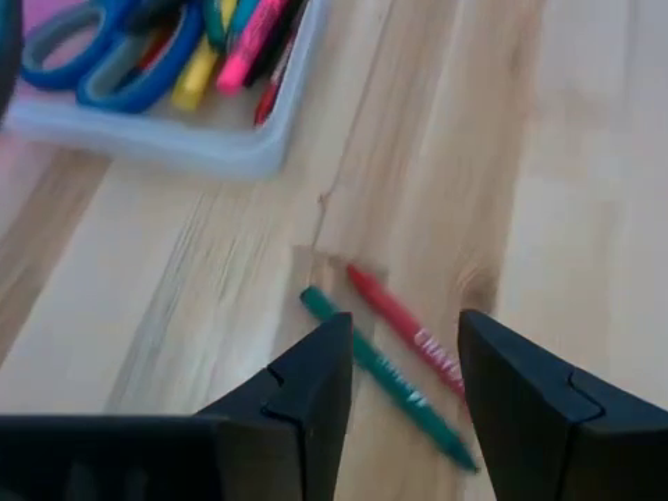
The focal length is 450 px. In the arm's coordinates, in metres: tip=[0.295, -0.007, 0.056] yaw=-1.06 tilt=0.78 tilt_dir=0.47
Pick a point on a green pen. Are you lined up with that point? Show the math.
Green pen: pixel (386, 376)
Going straight down, the gripper lands at: (388, 378)
Offset right in the image ≈ -0.001 m
Offset up in the image ≈ 0.000 m
Image right, in the arm's axes = (cos(yaw), sin(yaw)) = (cos(-1.06), sin(-1.06)) = (0.489, -0.872)
Image up, in the arm's axes = (-sin(yaw), cos(yaw)) = (0.872, 0.489)
Move = offset right · image right + offset up · image up = -0.001 · (0.489, -0.872) + 0.000 · (0.872, 0.489) = (0.000, 0.001) m
Target = tip + move = (0.295, -0.007) + (0.000, 0.001) = (0.295, -0.006) m
Distance to move = √(0.000² + 0.001²) = 0.001 m
Lined up (within 0.02 m)? 0.001 < 0.02, so yes
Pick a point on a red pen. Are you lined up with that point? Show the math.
Red pen: pixel (404, 334)
Going straight down, the gripper lands at: (388, 378)
Offset right in the image ≈ 0.007 m
Offset up in the image ≈ 0.016 m
Image right, in the arm's axes = (cos(yaw), sin(yaw)) = (cos(-1.06), sin(-1.06)) = (0.489, -0.872)
Image up, in the arm's axes = (-sin(yaw), cos(yaw)) = (0.872, 0.489)
Move = offset right · image right + offset up · image up = 0.007 · (0.489, -0.872) + 0.016 · (0.872, 0.489) = (0.017, 0.002) m
Target = tip + move = (0.295, -0.007) + (0.017, 0.002) = (0.312, -0.005) m
Distance to move = √(0.017² + 0.002²) = 0.017 m
Lined up (within 0.02 m)? 0.017 < 0.02, so yes
